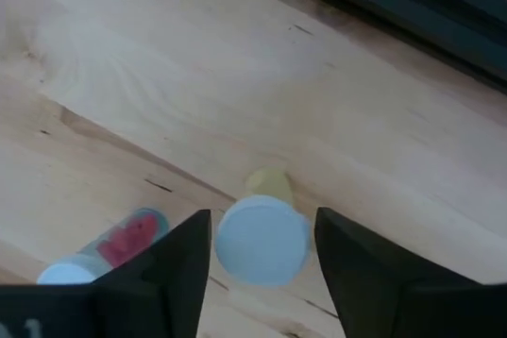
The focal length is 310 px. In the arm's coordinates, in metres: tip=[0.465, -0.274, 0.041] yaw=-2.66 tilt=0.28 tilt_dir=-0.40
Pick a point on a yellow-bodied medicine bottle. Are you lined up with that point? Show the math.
Yellow-bodied medicine bottle: pixel (262, 238)
Where the gripper would land: (263, 221)
Error right in the image: about 0.003 m
Error up in the image: about 0.003 m
Image right, in the arm's axes = (cos(yaw), sin(yaw)) = (cos(-2.66), sin(-2.66)) = (-0.886, -0.463)
Image up, in the arm's axes = (-sin(yaw), cos(yaw)) = (0.463, -0.886)
Move = error right * image right + error up * image up = 0.003 * (-0.886, -0.463) + 0.003 * (0.463, -0.886) = (-0.001, -0.004) m
Goal = tip + move = (0.465, -0.274) + (-0.001, -0.004) = (0.464, -0.278) m
Distance to move = sqrt((-0.001)^2 + (-0.004)^2) = 0.004 m
Lined up (within 0.02 m)? 0.004 < 0.02, so yes
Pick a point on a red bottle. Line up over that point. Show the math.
Red bottle: pixel (114, 245)
Where the gripper would land: (263, 221)
Error right in the image: about -0.054 m
Error up in the image: about -0.011 m
Image right, in the arm's axes = (cos(yaw), sin(yaw)) = (cos(-2.66), sin(-2.66)) = (-0.886, -0.463)
Image up, in the arm's axes = (-sin(yaw), cos(yaw)) = (0.463, -0.886)
Move = error right * image right + error up * image up = -0.054 * (-0.886, -0.463) + (-0.011) * (0.463, -0.886) = (0.043, 0.035) m
Goal = tip + move = (0.465, -0.274) + (0.043, 0.035) = (0.508, -0.239) m
Distance to move = sqrt(0.043^2 + 0.035^2) = 0.055 m
Lined up before the move (within 0.02 m)? 0.055 >= 0.02, so no
